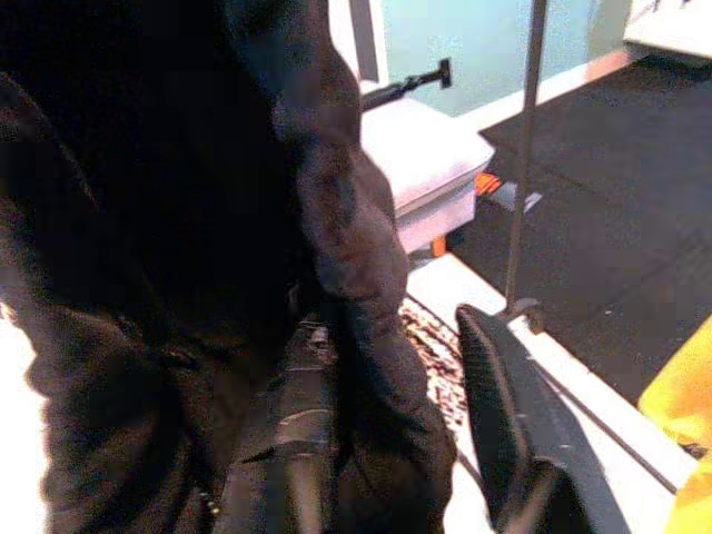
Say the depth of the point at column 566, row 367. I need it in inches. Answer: 34.1
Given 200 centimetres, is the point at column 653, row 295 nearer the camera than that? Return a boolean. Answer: True
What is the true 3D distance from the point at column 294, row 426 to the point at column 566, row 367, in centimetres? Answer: 91.7
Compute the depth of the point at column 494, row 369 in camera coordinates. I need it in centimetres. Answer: 8.3
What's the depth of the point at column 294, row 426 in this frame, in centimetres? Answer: 7.0
